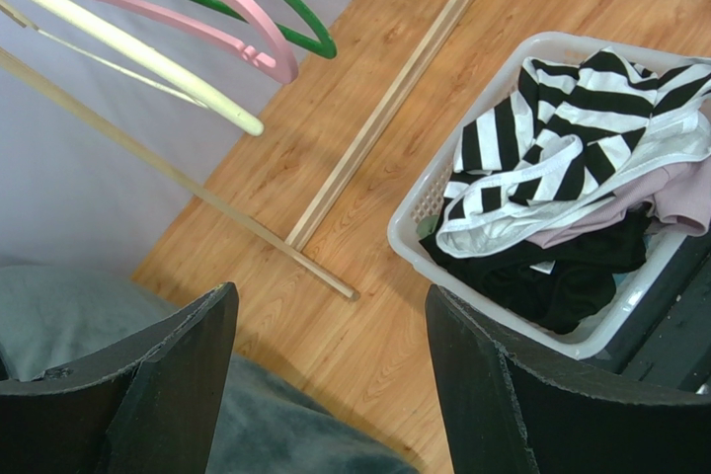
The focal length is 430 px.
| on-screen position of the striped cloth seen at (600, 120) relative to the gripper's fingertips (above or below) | above |
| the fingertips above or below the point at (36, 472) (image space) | above |
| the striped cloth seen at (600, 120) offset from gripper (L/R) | 25.7 cm to the right |
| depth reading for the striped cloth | 41.1 cm |
